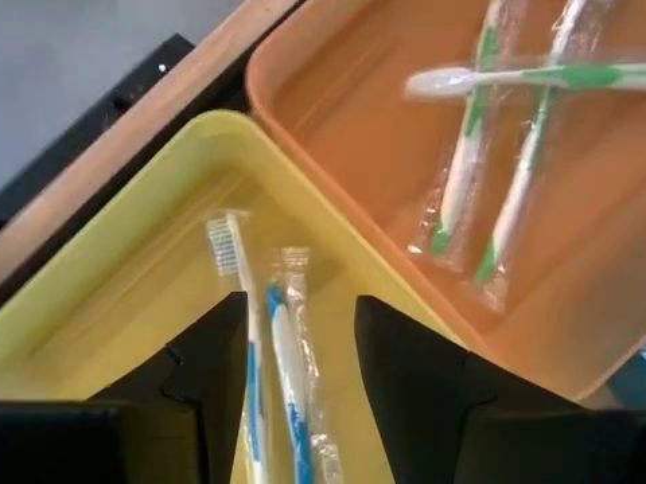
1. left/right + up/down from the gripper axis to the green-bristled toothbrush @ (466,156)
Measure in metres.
right by 0.090 meters, up by 0.024 meters
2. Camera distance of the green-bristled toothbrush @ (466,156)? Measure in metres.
0.215 meters
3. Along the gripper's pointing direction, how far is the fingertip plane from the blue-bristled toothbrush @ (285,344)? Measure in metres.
0.092 meters
